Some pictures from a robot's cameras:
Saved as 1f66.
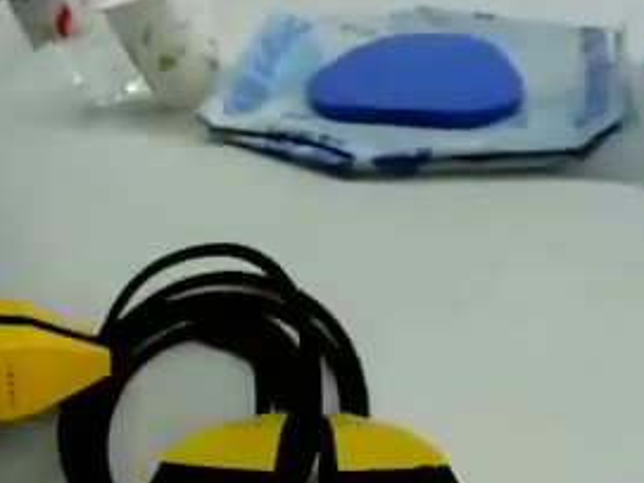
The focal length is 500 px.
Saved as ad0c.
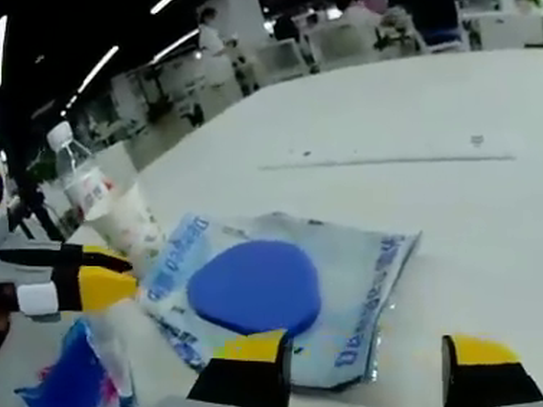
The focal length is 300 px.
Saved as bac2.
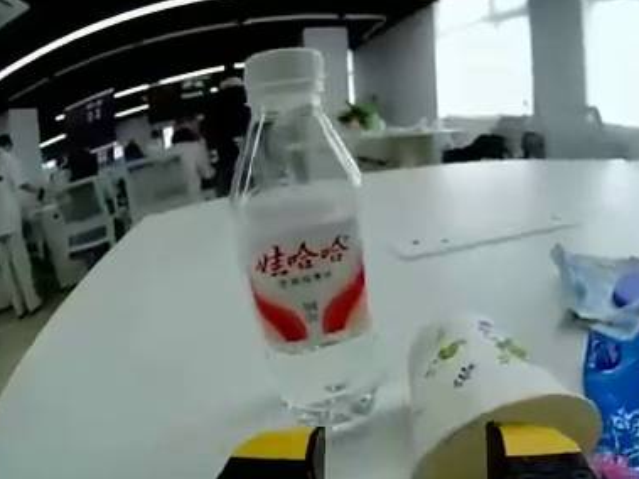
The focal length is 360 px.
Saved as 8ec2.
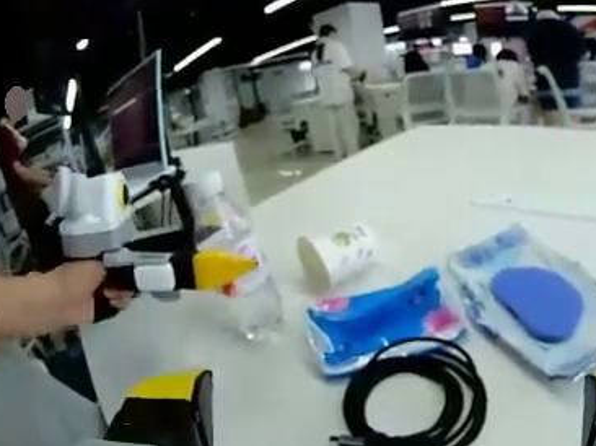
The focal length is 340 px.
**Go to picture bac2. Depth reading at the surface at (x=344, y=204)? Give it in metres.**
Along the camera's viewing axis, the surface at (x=344, y=204) is 0.133 m out.

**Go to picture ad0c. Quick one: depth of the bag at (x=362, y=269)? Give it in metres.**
The z-distance from the camera to the bag at (x=362, y=269) is 0.167 m.

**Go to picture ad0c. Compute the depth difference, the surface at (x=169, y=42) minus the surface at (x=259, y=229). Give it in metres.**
Measured from the camera, the surface at (x=169, y=42) sits behind the surface at (x=259, y=229) by 4.748 m.

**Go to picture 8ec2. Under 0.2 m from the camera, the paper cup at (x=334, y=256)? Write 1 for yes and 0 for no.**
0

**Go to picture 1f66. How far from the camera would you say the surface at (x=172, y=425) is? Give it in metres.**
The distance between the camera and the surface at (x=172, y=425) comes out to 0.155 m.

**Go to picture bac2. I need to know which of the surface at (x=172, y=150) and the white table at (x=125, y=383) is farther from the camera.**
Between the surface at (x=172, y=150) and the white table at (x=125, y=383), the greater distance from the camera belongs to the surface at (x=172, y=150).

